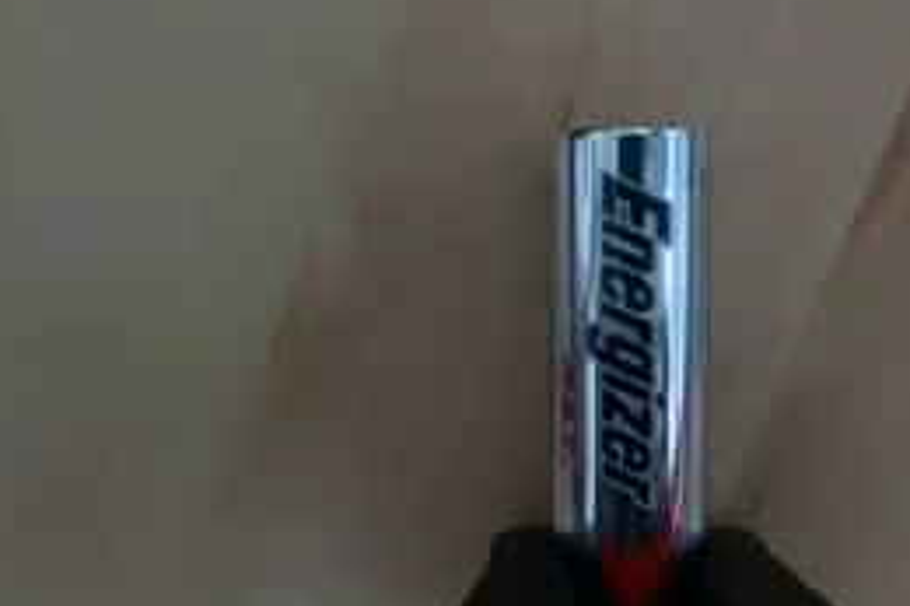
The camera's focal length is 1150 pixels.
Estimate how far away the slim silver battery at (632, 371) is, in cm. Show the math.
Actual size ≈ 1.1 cm
Edges: (554, 371), (701, 371)
Size in the image = 701 - 554 = 147 px
Distance = focal length · actual size / size in the image = 1150 · 1.1 / 147 = 8.6 cm
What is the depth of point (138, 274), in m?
0.098
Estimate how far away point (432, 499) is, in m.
0.101
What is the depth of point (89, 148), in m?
0.096
